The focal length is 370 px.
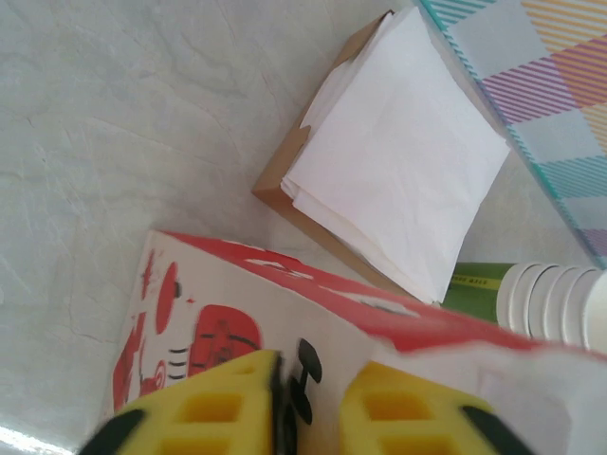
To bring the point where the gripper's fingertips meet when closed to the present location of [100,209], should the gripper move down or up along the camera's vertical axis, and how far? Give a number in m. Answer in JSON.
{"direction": "up", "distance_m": 0.050}

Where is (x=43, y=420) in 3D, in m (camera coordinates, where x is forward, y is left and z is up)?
(0.267, 0.185, -0.139)

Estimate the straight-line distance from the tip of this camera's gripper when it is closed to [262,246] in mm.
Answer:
257

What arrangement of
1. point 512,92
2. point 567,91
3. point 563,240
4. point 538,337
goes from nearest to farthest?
point 538,337 → point 567,91 → point 512,92 → point 563,240

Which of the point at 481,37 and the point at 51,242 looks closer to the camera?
the point at 51,242

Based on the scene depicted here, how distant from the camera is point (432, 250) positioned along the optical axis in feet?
1.199

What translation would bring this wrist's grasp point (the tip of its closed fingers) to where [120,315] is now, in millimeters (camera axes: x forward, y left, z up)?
(199, 140, -33)

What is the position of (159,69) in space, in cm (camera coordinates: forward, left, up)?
(29.9, 11.2, 12.9)

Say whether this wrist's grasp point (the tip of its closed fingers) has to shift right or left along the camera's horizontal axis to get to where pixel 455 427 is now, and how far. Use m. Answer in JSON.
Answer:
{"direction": "right", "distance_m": 0.023}

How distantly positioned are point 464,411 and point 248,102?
1.046 ft

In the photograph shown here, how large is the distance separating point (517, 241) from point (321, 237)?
14.07 inches

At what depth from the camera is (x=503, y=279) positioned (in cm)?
37.2

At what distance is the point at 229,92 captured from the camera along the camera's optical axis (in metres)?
0.327

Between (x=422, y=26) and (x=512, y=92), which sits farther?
(x=512, y=92)

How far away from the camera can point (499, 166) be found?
0.408 meters

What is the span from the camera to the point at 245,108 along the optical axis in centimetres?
33.5

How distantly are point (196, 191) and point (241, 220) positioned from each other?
0.047m

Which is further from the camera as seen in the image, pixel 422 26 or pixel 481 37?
pixel 481 37

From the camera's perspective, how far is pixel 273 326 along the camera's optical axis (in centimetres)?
10.5

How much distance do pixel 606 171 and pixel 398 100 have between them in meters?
0.391

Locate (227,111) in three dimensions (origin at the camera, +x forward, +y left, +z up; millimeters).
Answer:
(327, 62, 103)

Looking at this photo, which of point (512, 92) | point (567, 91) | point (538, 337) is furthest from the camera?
point (512, 92)

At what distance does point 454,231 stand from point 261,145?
0.704ft

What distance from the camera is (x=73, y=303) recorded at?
27.4cm

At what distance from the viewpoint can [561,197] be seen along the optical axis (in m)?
0.608

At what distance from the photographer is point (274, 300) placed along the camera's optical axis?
0.109m

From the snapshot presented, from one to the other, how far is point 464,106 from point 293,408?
0.380 m
